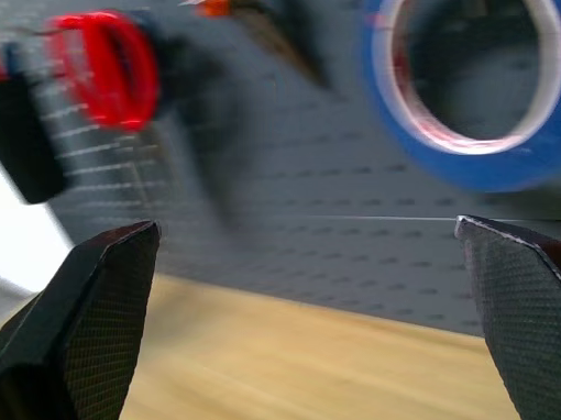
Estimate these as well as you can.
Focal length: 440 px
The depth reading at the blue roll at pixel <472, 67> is 20.0 centimetres.
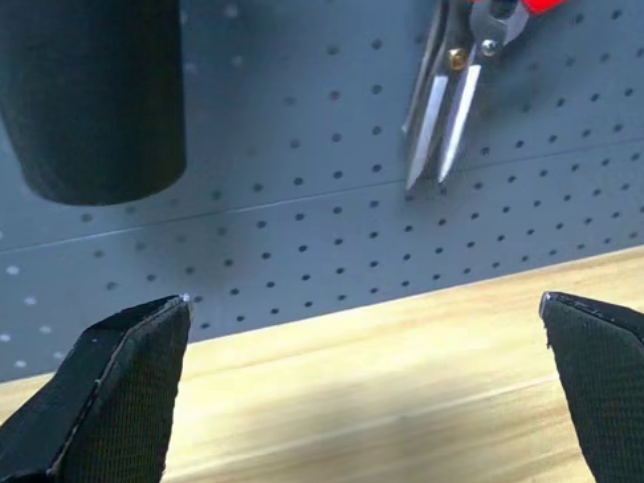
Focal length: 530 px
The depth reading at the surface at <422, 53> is 28.1 centimetres.
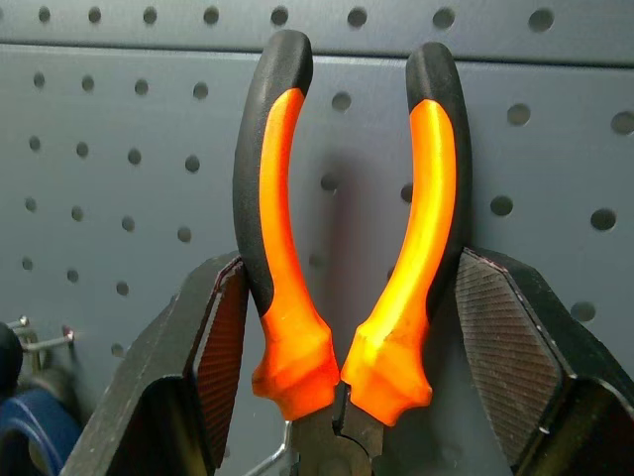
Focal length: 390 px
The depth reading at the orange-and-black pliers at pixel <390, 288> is 8.9 centimetres.
